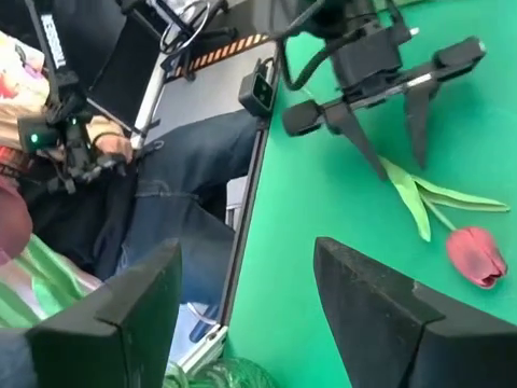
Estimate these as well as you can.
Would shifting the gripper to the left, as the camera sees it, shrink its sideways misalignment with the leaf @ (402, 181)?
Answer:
No
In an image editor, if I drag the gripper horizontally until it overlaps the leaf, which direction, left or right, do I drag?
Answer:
Right
